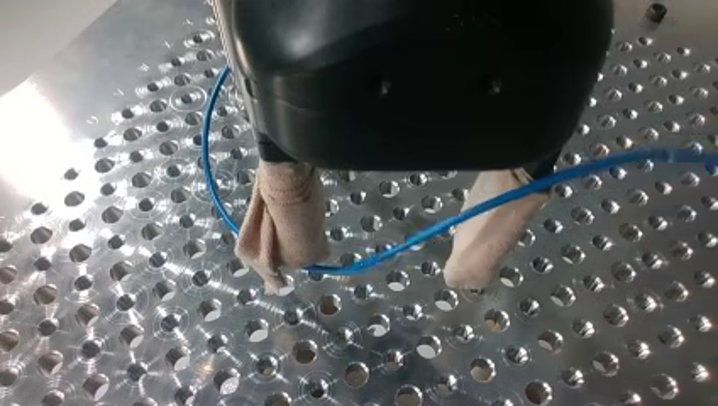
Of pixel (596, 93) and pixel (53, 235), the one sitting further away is pixel (596, 93).
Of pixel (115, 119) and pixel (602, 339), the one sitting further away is pixel (115, 119).
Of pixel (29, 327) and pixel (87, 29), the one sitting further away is pixel (87, 29).
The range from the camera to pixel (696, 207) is 22.3 cm.
